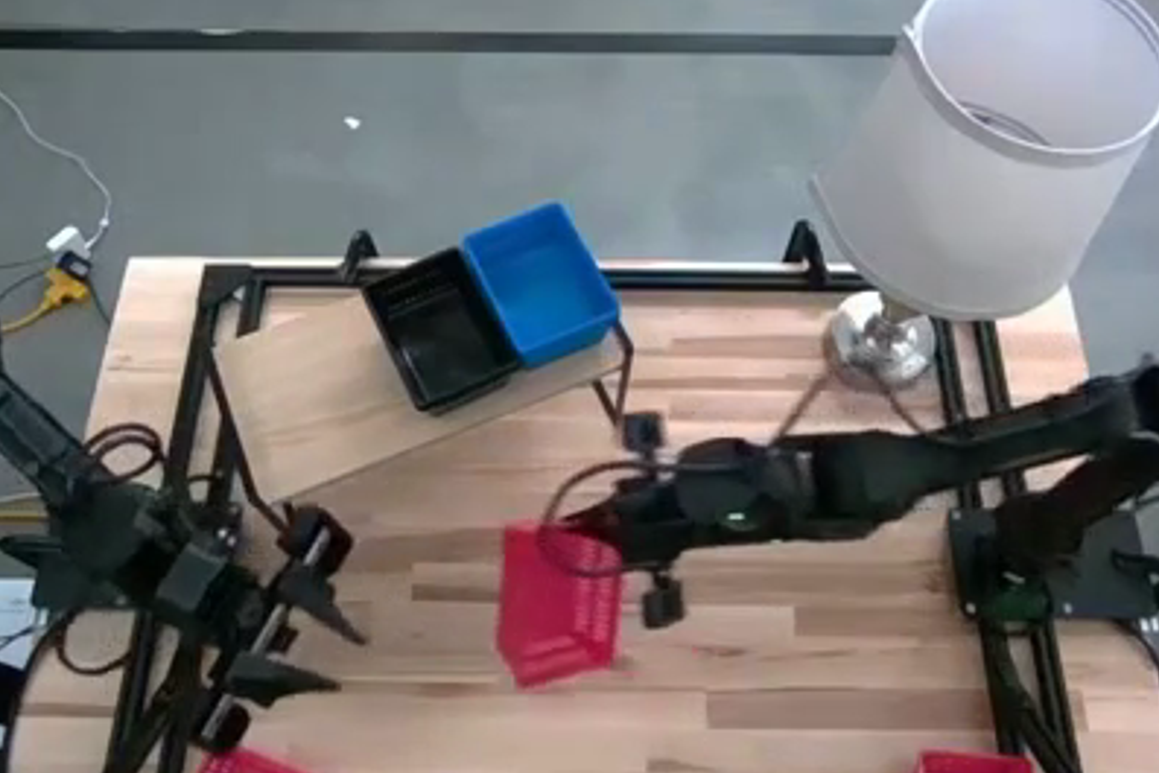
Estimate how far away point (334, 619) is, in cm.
66.5
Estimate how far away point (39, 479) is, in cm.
73.9
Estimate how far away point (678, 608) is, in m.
0.786
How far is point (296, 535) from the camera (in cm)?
68.8
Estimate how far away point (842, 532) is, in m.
0.691
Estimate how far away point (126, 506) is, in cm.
65.9
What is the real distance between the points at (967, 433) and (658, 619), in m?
0.281
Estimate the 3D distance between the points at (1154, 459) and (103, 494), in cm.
75.5
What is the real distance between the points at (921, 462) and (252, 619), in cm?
50.5
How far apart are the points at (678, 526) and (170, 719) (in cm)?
39.3
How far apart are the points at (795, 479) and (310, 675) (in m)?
0.378
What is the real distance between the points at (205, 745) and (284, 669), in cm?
7.6
